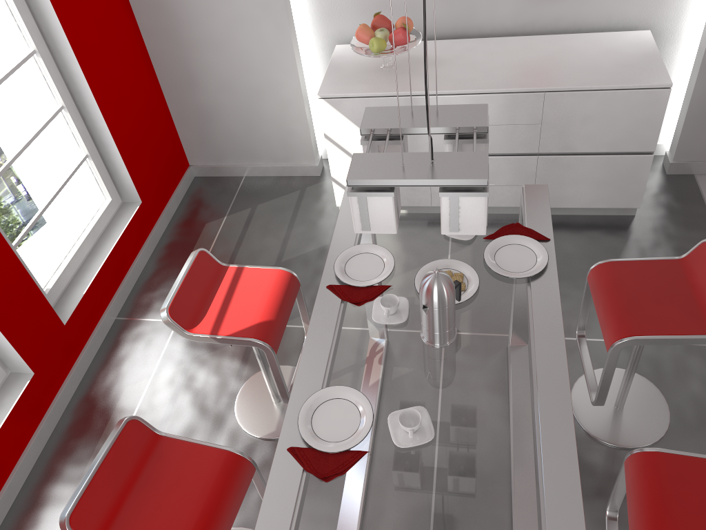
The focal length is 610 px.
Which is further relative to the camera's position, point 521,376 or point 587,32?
point 587,32

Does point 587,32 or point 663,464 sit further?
point 587,32

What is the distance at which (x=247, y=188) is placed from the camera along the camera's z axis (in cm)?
431

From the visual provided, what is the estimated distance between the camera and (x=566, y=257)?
3.46 meters

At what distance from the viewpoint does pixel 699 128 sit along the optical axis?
3.64 meters

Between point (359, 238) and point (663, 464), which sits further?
point (359, 238)

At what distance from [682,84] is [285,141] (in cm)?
250

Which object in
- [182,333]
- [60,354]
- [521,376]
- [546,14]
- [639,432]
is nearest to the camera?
[521,376]

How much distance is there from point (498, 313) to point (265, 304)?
0.96 metres

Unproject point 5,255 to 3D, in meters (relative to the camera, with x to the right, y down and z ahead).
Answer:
(-1.55, -0.04, 2.73)

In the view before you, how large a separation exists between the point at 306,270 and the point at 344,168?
0.66 metres

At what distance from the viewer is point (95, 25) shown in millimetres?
3322

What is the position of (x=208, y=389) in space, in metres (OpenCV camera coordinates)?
(-0.73, 0.63, 3.10)

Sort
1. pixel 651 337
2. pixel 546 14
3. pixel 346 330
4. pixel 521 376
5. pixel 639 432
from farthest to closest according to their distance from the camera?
pixel 546 14 > pixel 639 432 > pixel 651 337 > pixel 346 330 > pixel 521 376

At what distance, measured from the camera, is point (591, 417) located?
2725 millimetres

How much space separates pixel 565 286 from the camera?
3309 mm

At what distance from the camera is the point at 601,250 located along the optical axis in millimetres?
3466

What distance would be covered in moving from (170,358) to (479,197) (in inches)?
95.7

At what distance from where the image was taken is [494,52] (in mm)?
3450

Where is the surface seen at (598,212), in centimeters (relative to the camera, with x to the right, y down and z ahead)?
(147, -32, 367)

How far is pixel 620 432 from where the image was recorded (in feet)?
8.73

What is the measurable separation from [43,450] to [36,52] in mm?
1961

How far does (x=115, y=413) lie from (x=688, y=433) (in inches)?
105
